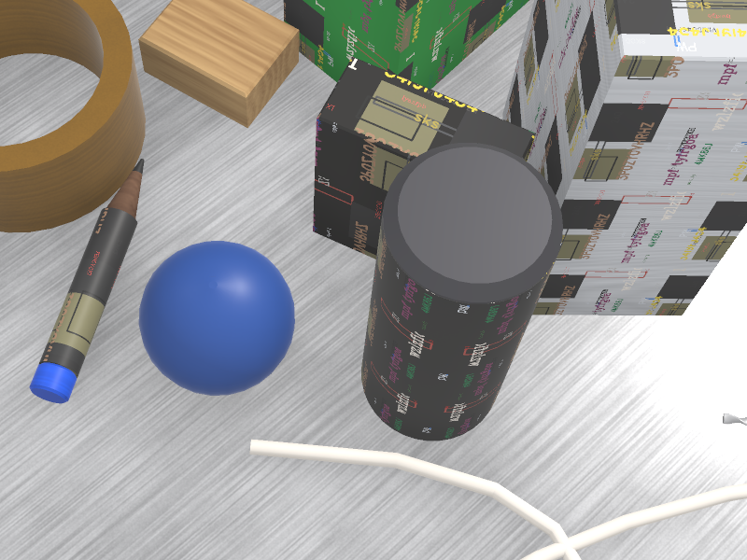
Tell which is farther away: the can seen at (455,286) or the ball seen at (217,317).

ball

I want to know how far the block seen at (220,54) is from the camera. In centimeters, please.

51.0

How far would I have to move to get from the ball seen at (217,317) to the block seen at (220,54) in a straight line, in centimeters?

13.4

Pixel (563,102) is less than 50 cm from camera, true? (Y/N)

Y.

